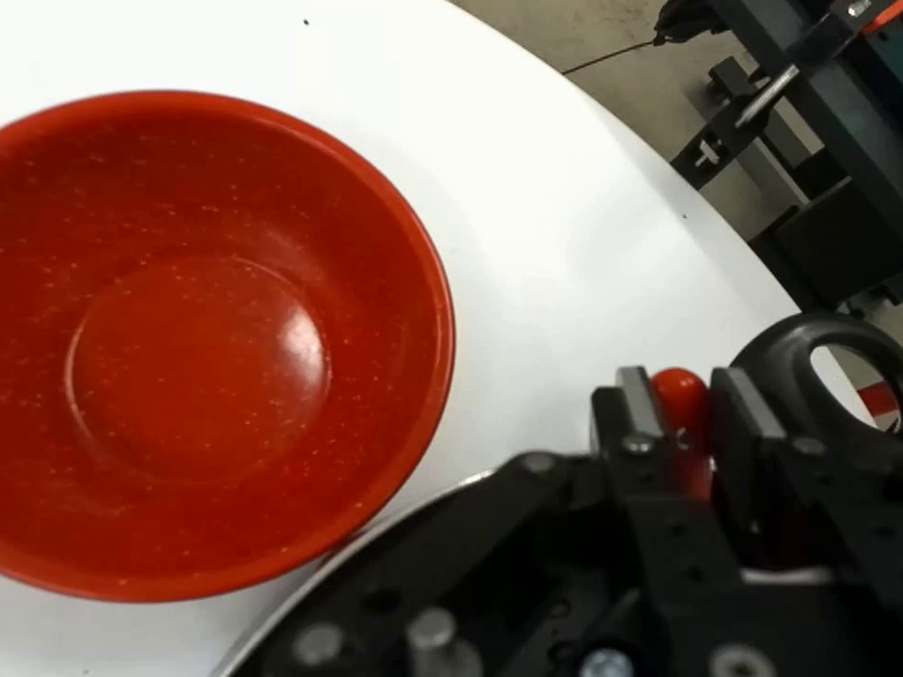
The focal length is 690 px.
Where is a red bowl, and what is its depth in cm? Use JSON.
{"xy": [185, 377], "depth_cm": 25.6}
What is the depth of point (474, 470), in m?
0.287
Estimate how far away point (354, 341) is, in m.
0.275
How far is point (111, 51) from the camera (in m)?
0.290
